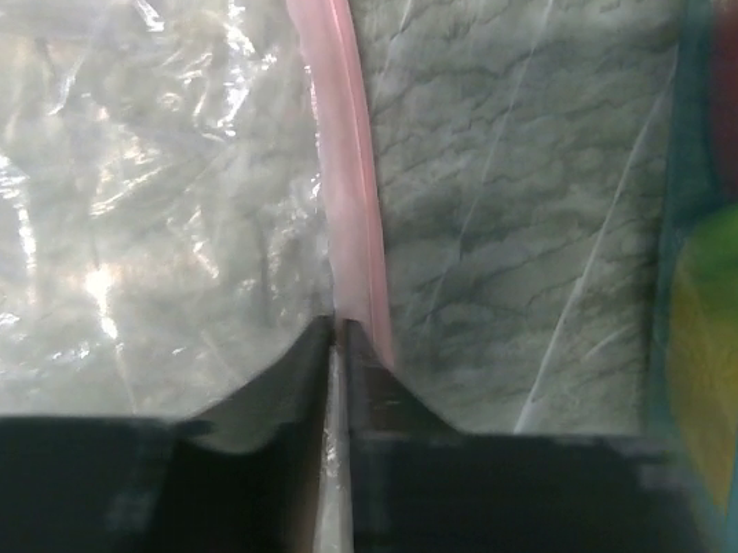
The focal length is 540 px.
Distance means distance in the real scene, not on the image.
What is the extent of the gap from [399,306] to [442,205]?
3.1 cm

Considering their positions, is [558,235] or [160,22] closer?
[160,22]

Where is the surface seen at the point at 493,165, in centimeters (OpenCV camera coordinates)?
(3.4, -3.0, 14.6)

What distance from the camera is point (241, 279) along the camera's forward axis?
149 millimetres

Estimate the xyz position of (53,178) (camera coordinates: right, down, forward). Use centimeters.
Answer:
(-8.0, -2.5, 13.3)

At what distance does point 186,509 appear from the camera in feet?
0.120

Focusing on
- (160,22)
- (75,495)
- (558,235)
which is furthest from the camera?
(558,235)

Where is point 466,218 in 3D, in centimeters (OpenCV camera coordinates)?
(2.7, -1.6, 15.0)

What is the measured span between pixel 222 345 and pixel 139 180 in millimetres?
51

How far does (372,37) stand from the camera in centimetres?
13.1

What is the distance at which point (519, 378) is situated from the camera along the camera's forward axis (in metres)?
0.171

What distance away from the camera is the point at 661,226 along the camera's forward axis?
15.8cm

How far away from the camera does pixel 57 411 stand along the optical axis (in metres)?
0.156

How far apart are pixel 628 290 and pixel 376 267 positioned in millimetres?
78

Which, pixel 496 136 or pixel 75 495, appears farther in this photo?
pixel 496 136

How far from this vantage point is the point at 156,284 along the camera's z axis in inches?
5.75

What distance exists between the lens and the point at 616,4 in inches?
5.34

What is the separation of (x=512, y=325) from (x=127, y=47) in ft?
0.421

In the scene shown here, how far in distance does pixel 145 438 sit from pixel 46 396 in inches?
5.77

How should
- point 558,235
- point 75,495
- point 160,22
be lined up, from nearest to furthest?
point 75,495, point 160,22, point 558,235

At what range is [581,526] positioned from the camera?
3.0 cm

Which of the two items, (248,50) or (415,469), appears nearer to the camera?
(415,469)

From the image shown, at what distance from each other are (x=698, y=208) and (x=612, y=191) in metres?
0.023
